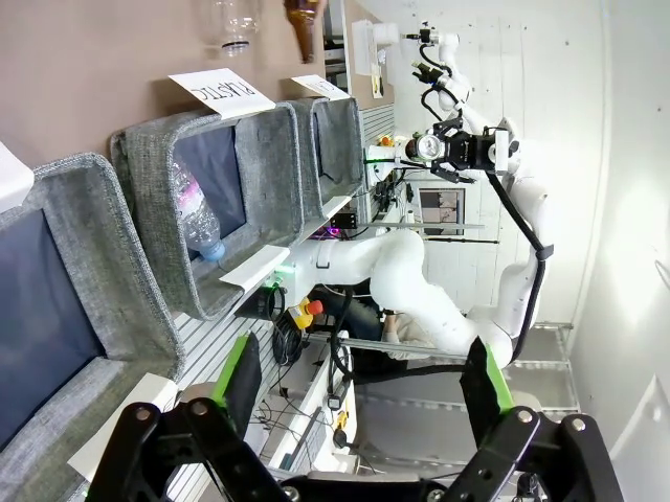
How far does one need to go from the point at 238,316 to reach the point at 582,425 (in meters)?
0.85

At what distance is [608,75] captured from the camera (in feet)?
7.77

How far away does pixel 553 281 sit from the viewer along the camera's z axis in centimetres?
342.3

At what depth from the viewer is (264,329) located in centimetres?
99.9

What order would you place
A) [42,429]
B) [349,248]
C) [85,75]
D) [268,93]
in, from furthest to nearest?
[349,248], [268,93], [85,75], [42,429]

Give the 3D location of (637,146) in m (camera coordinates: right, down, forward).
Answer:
(2.259, -0.822, 2.114)

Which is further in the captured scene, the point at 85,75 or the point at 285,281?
the point at 285,281

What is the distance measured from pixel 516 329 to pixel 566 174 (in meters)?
2.85

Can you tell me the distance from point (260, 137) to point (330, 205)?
0.24 meters

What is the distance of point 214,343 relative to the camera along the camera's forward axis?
785 millimetres

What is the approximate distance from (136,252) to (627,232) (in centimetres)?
323.9

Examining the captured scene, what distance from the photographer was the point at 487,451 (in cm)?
7.8

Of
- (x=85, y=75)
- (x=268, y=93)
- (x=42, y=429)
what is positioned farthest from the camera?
(x=268, y=93)

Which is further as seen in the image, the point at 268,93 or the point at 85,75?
the point at 268,93

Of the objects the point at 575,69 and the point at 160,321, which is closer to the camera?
the point at 160,321

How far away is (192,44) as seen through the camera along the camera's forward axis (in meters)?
0.45

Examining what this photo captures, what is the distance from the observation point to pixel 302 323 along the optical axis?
1.08 m

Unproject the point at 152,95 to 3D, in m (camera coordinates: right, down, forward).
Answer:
(-0.224, -0.197, 0.398)

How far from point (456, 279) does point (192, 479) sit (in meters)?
3.27

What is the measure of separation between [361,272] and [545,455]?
817 mm

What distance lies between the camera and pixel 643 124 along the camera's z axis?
1975mm

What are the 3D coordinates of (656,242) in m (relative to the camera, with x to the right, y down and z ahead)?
(2.167, -0.098, 1.899)

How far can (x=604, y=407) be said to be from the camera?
2455 millimetres
